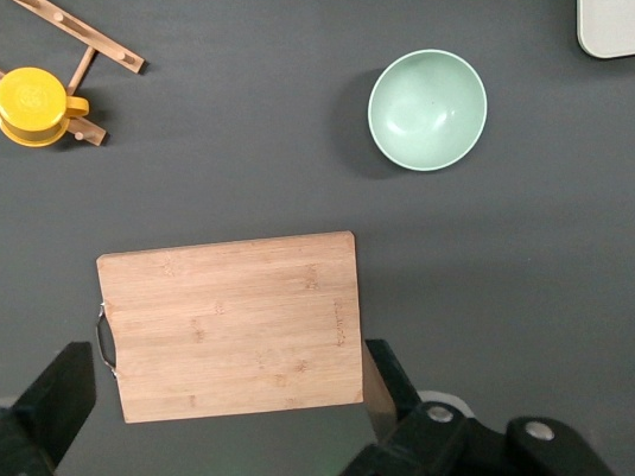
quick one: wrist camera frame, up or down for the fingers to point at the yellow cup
Up, in its own frame.
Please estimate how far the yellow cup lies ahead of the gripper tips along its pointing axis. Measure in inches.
I'd say 12.3 inches.
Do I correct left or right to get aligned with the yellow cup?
The answer is left.
